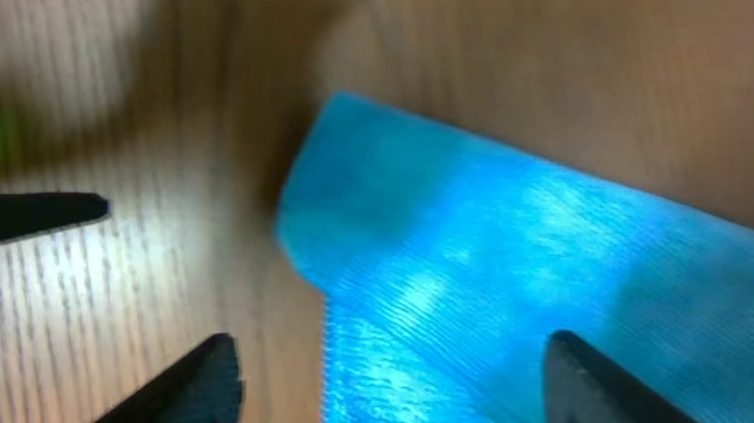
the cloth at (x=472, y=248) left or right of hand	right
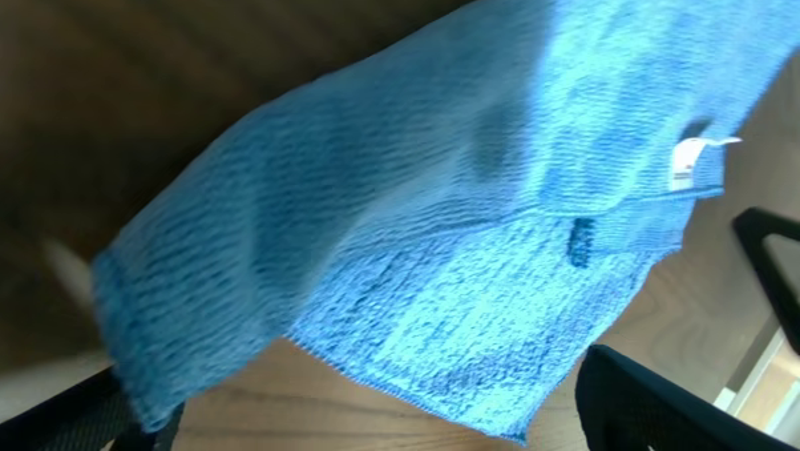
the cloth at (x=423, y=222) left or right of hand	right
